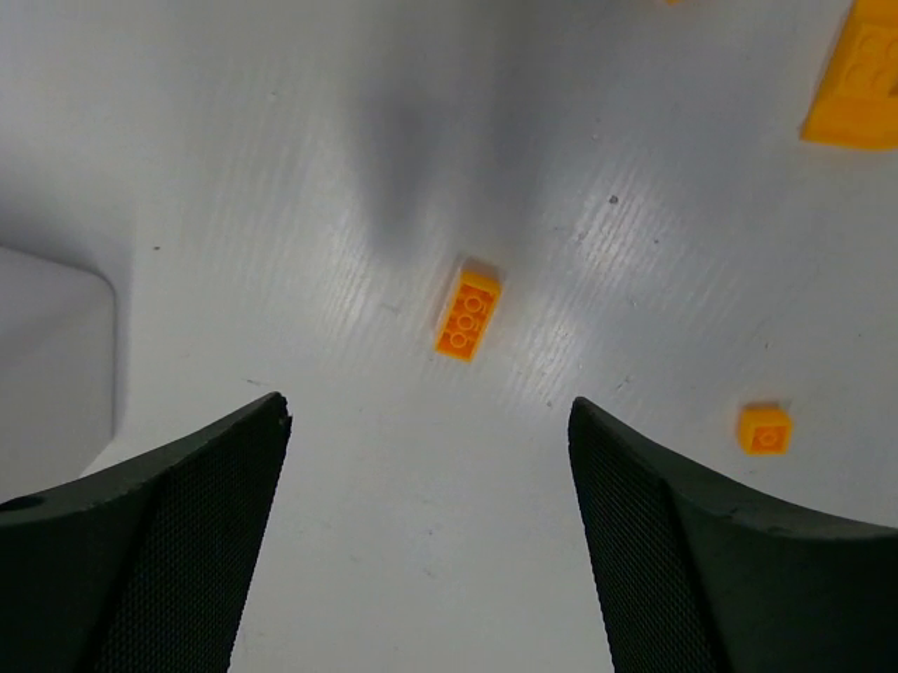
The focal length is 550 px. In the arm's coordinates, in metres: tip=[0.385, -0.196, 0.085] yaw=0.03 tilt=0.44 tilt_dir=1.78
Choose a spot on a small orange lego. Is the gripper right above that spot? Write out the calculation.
Small orange lego: at (765, 426)
Going straight down, the gripper lands at: (448, 312)
Gap right in the picture ≈ 0.129 m
Gap up in the picture ≈ -0.047 m
Picture right, in the arm's axes = (cos(yaw), sin(yaw)) = (cos(0.03), sin(0.03)) = (1.000, 0.030)
Picture up, in the arm's axes = (-sin(yaw), cos(yaw)) = (-0.030, 1.000)
Move = gap right × picture right + gap up × picture up = 0.129 × (1.000, 0.030) + (-0.047) × (-0.030, 1.000) = (0.130, -0.043) m
Target = tip + move = (0.385, -0.196) + (0.130, -0.043) = (0.515, -0.239) m
Length of the move = √(0.130² + (-0.043)²) = 0.137 m
Lined up (within 0.02 m)? 0.137 ≥ 0.02, so no
